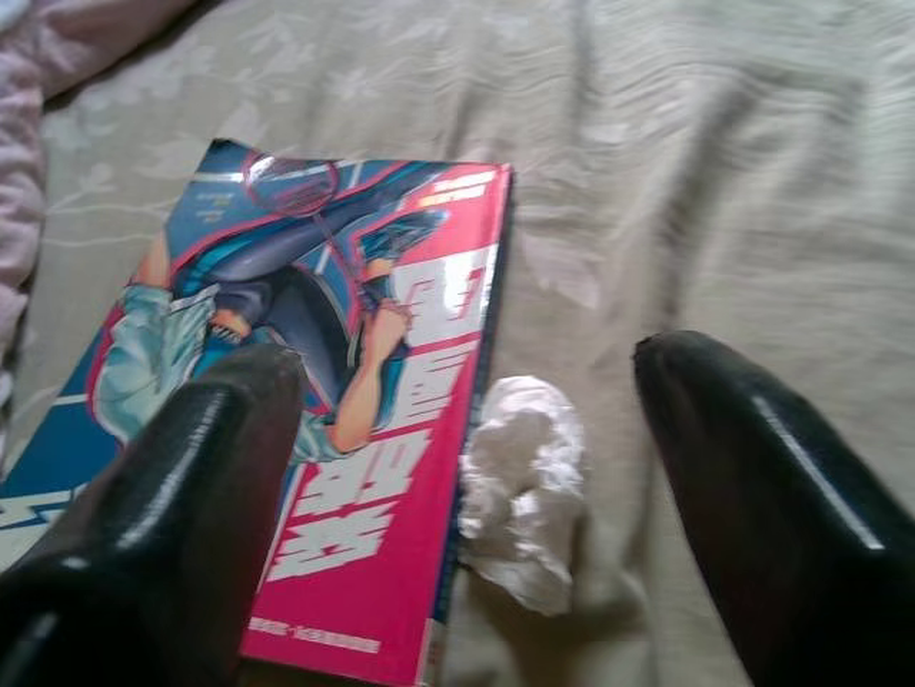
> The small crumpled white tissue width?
Approximately 33 millimeters
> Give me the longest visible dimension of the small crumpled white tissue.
Approximately 63 millimeters
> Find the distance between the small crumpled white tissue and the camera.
Approximately 155 millimeters
